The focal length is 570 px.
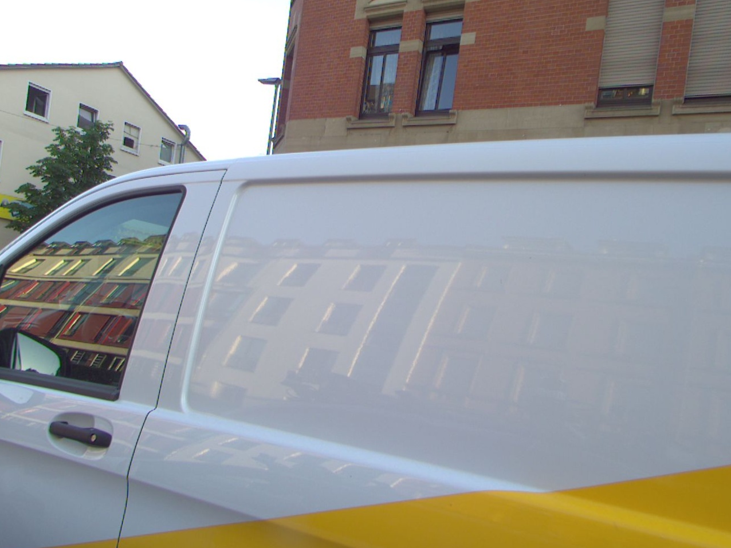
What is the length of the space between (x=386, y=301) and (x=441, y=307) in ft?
0.41

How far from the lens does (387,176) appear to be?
1300 millimetres

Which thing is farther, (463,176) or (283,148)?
(283,148)

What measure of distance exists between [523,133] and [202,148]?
0.75 m

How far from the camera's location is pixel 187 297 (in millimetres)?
1568

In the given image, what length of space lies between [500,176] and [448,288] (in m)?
0.24

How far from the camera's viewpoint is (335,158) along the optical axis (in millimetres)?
1413

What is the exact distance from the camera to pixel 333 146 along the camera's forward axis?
52.8 inches

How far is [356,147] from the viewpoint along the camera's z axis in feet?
4.33

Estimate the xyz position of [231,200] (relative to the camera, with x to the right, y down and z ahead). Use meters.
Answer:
(-0.36, -0.19, 1.49)

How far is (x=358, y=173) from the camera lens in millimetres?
1467

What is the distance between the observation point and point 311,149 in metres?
1.36

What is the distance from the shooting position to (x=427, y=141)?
1241mm

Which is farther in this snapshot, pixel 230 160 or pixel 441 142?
pixel 230 160

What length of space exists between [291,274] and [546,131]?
612 millimetres

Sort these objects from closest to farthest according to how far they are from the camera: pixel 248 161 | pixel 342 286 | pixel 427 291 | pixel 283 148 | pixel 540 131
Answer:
pixel 540 131
pixel 427 291
pixel 342 286
pixel 283 148
pixel 248 161

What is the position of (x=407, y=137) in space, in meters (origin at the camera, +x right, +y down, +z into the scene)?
(0.09, -0.27, 1.21)

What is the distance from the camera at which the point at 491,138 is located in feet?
3.81

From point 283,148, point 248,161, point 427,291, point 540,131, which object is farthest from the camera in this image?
point 248,161

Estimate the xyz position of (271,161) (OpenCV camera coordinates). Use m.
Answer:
(-0.24, -0.27, 1.42)

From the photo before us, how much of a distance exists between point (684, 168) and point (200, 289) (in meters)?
1.13

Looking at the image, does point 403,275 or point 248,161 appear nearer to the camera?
point 403,275

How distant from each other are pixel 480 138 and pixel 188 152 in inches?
28.0
